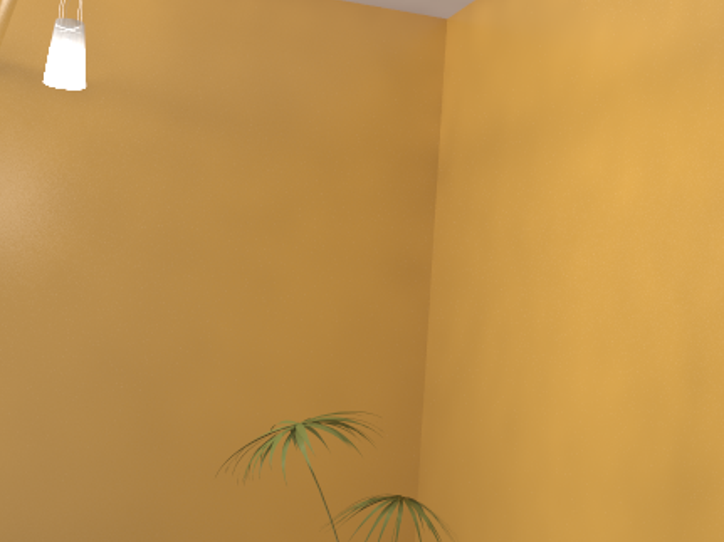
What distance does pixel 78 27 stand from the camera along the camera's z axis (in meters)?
6.50

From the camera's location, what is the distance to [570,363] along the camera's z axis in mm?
7192

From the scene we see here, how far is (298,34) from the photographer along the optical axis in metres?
9.06

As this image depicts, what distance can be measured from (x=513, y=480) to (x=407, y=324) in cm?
168

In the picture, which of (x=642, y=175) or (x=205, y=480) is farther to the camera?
(x=205, y=480)

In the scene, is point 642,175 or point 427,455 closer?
point 642,175

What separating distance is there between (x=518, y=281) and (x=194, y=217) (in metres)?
2.03

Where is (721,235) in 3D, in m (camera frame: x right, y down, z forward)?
(1.46, -0.14, 5.97)

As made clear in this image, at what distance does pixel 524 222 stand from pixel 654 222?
4.70 ft

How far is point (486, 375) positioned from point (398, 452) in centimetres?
109

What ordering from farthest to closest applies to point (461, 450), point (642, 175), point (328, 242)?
point (328, 242) > point (461, 450) > point (642, 175)

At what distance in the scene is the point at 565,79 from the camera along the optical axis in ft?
24.9

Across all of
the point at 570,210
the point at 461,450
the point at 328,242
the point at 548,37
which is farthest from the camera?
the point at 328,242

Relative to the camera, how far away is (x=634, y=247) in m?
6.68

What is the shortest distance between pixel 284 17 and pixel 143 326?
6.69 feet

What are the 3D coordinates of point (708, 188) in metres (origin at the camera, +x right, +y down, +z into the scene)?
(1.44, -0.34, 6.11)

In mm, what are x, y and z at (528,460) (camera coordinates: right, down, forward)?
(849, 970, 7547)

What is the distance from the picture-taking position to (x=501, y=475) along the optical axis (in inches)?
309

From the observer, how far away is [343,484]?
8893mm

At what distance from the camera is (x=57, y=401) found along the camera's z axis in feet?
27.7

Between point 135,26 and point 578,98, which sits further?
point 135,26

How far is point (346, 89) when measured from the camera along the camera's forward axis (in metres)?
9.12

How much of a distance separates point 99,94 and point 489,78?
2.22m
